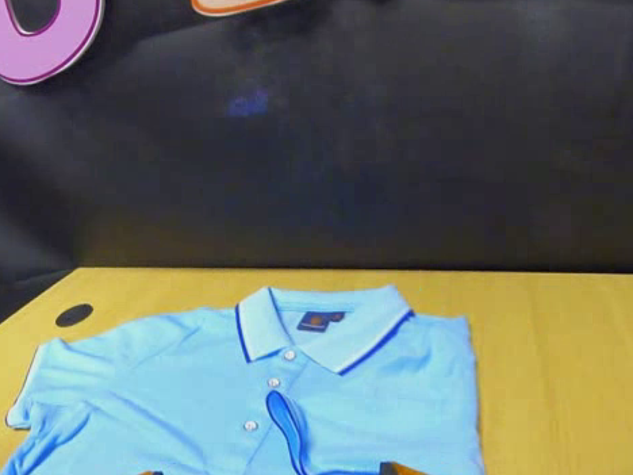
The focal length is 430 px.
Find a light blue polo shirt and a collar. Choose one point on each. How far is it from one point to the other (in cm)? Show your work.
Light blue polo shirt: pixel (264, 397), depth ≈ 31.4 cm
Collar: pixel (372, 309), depth ≈ 38.5 cm
Offset in the image plane ≈ 12.0 cm
Depth offset = 38.5 - 31.4 = 7.1 cm
Total distance = sqrt(offset in the image plane^2 + depth offset^2) = sqrt(12.0^2 + 7.1^2) = 13.9 cm
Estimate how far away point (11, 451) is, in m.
0.293
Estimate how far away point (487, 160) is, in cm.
35.6
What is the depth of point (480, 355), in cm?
29.9
